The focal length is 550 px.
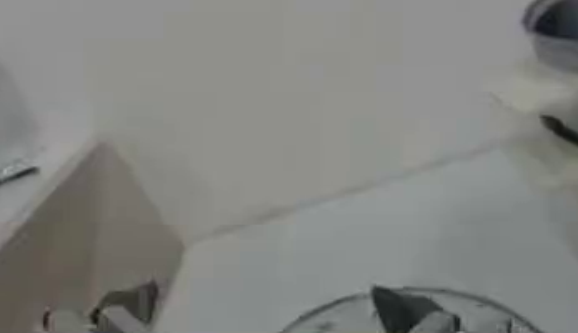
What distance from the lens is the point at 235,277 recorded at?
2.244 feet

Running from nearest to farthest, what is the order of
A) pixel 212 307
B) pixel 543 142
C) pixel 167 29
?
1. pixel 543 142
2. pixel 212 307
3. pixel 167 29

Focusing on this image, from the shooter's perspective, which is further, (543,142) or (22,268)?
(22,268)

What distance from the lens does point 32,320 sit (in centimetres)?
88.2

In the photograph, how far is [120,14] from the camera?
693mm

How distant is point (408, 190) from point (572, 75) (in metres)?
0.37

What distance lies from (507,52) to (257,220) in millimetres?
397

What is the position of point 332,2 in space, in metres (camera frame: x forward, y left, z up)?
(0.681, -0.052, 0.202)

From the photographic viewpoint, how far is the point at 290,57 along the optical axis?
0.71 metres

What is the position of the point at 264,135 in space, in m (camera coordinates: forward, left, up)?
(0.753, 0.036, 0.042)

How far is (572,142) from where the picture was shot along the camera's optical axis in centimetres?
39.0

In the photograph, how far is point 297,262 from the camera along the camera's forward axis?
2.179ft

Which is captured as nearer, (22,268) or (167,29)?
(167,29)

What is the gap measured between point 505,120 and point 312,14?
28.6cm

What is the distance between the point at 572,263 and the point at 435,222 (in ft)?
0.52

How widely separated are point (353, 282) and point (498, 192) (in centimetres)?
20.1

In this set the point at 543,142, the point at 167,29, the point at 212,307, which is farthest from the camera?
the point at 167,29

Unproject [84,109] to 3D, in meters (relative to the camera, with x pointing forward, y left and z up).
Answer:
(0.748, 0.288, 0.081)

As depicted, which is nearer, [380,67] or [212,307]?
[212,307]

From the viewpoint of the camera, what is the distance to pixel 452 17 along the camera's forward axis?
68.6cm

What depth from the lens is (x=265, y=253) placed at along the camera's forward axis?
0.71 m

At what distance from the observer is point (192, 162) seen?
77.3 centimetres

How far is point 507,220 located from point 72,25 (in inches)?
22.71
